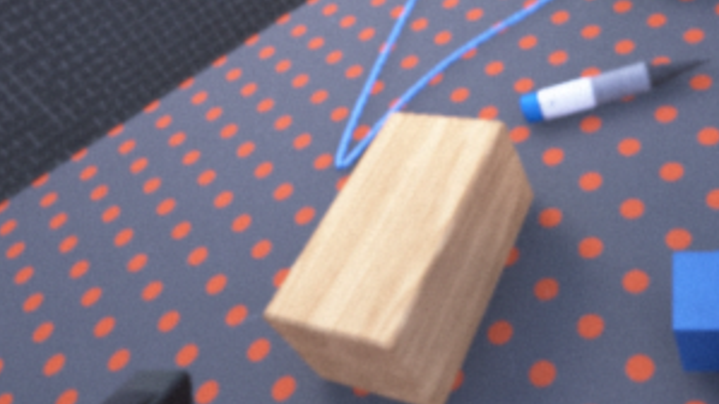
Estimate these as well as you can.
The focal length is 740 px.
| camera depth of the block at [407, 258] | 280 millimeters. |
| sensor-to-cube at [712, 309] distance | 236 millimeters. |
| camera depth of the marker at [602, 90] | 349 millimeters. |
